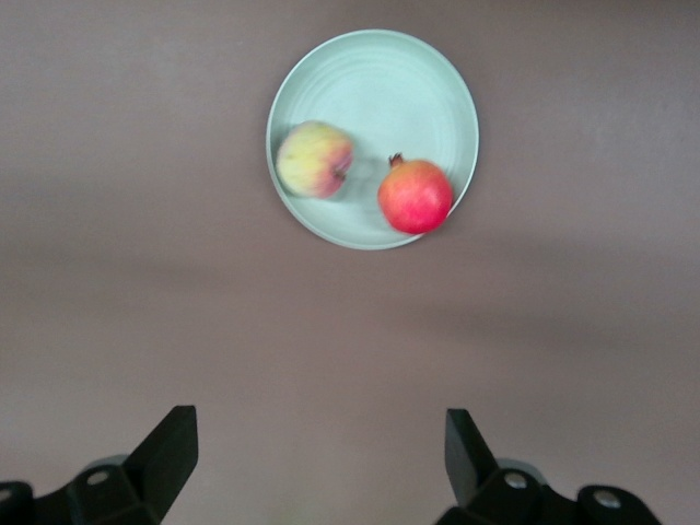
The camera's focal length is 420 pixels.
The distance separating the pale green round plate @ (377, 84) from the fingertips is 385 millimetres.
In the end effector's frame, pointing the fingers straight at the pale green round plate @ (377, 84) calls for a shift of 41 millimetres to the right and 217 millimetres up.
